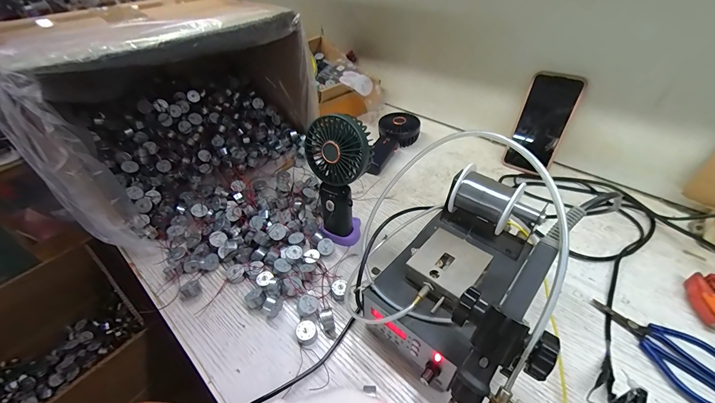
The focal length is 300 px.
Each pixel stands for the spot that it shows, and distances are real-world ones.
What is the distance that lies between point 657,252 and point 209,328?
60.5 cm

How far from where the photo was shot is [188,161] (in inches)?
22.24

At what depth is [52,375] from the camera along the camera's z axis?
542 mm

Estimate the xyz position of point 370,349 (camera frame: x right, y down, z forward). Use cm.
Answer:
(1.5, 16.8, 34.4)

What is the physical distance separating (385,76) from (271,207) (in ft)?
1.572

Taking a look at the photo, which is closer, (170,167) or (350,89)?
(170,167)

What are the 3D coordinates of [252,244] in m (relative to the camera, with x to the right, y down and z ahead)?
(-0.150, 0.062, 0.433)

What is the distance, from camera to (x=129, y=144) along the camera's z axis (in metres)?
0.513

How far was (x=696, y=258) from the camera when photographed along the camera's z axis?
0.414 meters

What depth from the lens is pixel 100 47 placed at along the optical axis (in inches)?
12.55

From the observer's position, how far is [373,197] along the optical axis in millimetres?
535

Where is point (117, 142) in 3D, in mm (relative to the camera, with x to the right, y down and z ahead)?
(-398, -97, 502)

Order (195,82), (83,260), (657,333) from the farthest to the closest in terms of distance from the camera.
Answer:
1. (195,82)
2. (83,260)
3. (657,333)

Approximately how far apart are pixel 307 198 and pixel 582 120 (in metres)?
0.472

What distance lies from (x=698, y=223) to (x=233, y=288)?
674mm

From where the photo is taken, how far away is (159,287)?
0.405 meters

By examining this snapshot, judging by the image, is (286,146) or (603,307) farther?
(286,146)

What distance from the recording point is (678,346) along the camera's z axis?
327 mm

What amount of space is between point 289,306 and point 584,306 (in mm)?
364

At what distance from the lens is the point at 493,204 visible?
0.337 meters

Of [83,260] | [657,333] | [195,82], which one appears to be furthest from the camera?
[195,82]

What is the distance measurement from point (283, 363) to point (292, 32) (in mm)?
470
